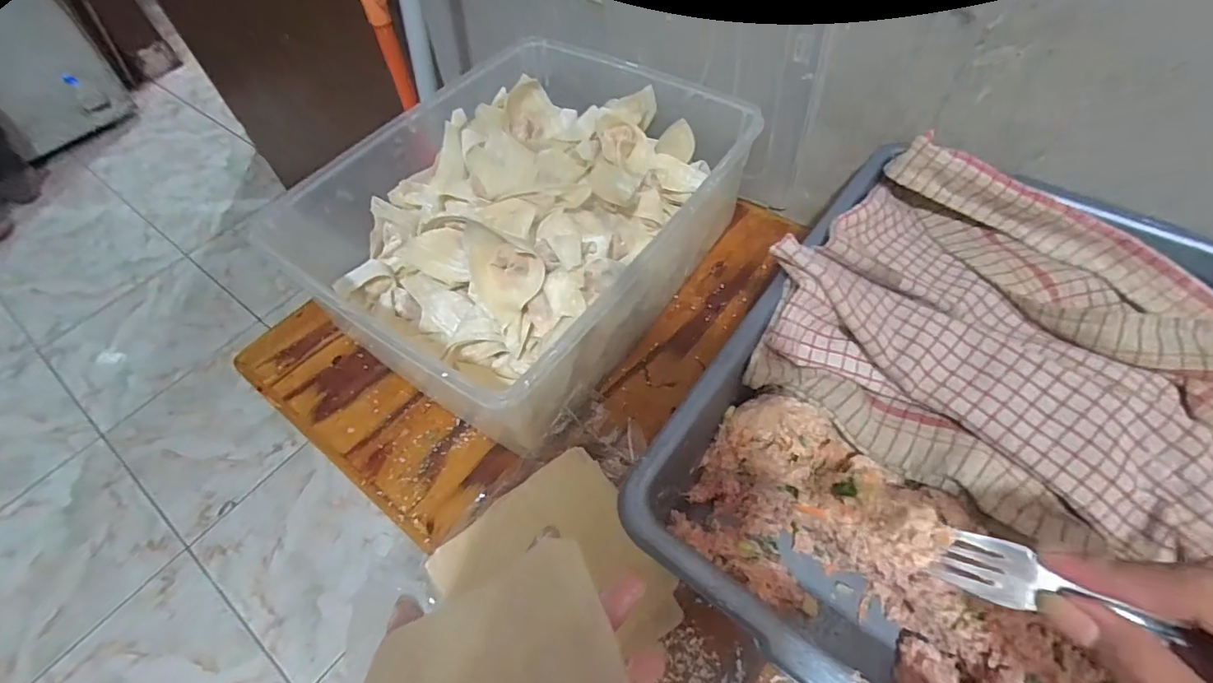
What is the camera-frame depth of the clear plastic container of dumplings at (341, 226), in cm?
49.4
